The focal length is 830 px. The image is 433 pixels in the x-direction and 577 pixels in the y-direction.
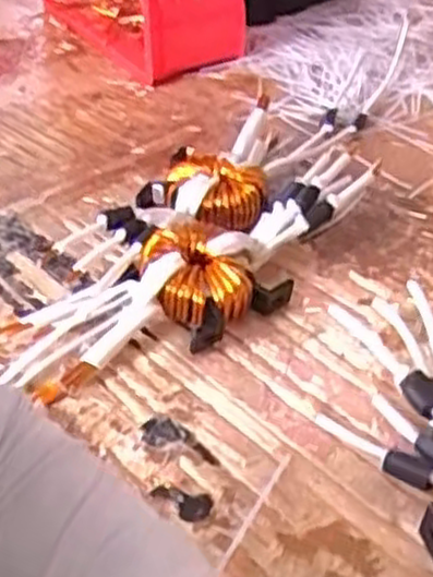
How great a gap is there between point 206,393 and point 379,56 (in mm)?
615

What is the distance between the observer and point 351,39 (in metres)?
1.116

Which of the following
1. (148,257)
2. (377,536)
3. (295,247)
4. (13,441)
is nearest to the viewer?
(13,441)

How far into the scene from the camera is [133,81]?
41.06 inches

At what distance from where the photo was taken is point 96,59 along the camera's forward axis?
112.1 cm

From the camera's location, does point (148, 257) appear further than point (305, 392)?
Yes

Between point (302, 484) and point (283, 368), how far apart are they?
11.2 centimetres

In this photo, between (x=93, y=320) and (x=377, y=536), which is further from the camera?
(x=93, y=320)

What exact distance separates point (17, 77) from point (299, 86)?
14.61 inches

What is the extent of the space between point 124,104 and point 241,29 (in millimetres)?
181

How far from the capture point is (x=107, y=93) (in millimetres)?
1037

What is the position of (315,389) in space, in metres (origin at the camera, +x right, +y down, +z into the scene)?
(0.072, 0.074, 0.596)

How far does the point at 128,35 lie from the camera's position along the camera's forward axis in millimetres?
1117

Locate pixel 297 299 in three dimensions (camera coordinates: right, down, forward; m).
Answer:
(0.066, 0.009, 0.684)

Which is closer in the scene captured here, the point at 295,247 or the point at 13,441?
the point at 13,441

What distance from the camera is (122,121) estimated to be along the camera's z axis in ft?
3.187

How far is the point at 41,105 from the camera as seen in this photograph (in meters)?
1.023

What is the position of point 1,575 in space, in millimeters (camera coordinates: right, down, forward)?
(-96, 128, 359)

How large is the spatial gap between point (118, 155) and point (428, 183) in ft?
1.064

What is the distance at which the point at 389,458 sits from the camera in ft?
1.729

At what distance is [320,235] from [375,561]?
34.5cm

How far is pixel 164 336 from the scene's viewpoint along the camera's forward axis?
648 mm

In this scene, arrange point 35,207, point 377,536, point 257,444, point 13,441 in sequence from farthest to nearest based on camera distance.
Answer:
point 35,207
point 257,444
point 377,536
point 13,441
